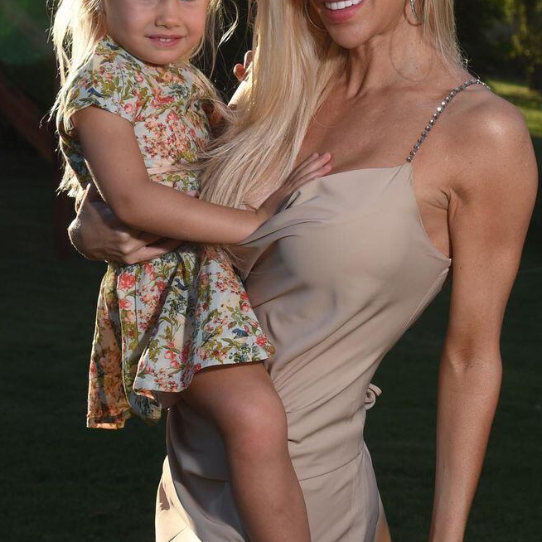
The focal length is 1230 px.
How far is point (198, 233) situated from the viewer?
81.6 inches

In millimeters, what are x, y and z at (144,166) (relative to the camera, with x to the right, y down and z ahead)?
(-221, -182, 2156)

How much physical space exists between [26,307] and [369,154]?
257 inches

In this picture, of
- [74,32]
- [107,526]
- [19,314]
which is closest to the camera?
[74,32]

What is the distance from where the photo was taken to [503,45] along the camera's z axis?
20956mm

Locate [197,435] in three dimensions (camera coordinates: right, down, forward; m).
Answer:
(-0.13, 0.28, 2.14)

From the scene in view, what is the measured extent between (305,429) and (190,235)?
0.38 meters

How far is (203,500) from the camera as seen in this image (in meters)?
2.10

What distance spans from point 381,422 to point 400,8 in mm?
4256

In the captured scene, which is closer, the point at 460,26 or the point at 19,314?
the point at 19,314

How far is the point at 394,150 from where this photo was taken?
205 cm

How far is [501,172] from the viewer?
2.00 meters

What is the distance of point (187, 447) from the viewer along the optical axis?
2.15 meters

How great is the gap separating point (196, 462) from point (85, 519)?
9.95 ft

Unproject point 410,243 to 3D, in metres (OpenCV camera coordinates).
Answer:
(0.23, -0.05, 2.00)

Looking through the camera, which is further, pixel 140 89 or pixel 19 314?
pixel 19 314

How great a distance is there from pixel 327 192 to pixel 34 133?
7.49 meters

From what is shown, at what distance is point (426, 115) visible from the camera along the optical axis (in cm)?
208

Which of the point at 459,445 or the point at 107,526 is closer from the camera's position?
the point at 459,445

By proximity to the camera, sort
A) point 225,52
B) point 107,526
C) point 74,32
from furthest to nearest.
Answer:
point 225,52 → point 107,526 → point 74,32

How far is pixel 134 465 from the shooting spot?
5.59 meters

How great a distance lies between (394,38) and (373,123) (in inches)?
8.5

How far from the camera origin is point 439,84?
2157 mm
